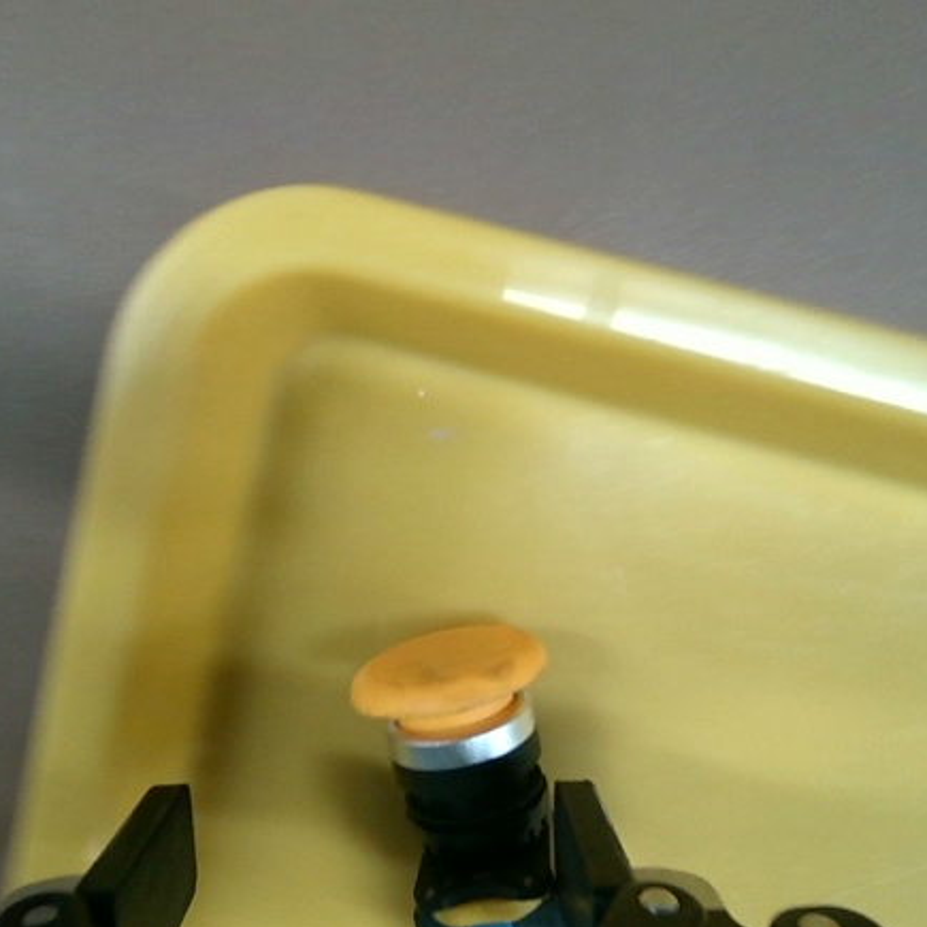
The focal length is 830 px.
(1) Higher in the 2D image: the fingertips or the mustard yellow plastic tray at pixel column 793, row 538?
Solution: The mustard yellow plastic tray at pixel column 793, row 538
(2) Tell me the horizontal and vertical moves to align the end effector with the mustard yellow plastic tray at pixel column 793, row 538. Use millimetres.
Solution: 89 mm to the right, then 53 mm up
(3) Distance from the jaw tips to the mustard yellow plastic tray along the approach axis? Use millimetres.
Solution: Approximately 15 mm
